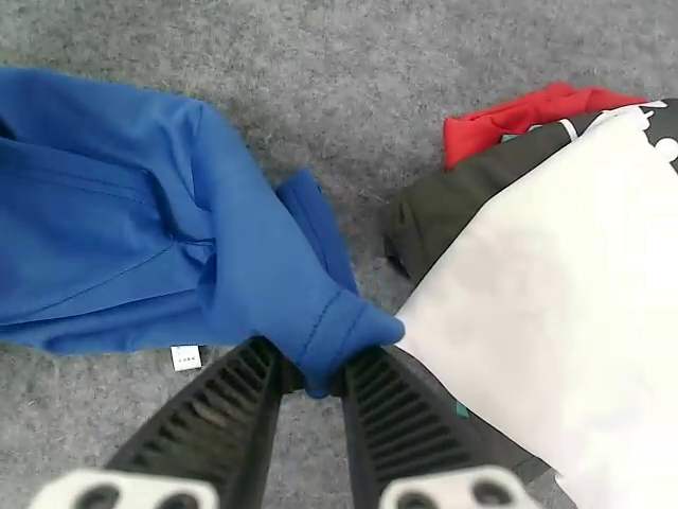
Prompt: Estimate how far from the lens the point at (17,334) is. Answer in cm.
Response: I'd say 23.2 centimetres.

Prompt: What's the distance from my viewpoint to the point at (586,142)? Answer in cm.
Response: Roughly 23.0 centimetres.

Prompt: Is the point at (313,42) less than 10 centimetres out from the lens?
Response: no

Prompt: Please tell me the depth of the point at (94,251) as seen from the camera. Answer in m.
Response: Somewhere near 0.223 metres.

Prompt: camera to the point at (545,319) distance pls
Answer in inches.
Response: Depth: 8.3 inches.

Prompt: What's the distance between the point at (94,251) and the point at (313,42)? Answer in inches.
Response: Around 6.5 inches.

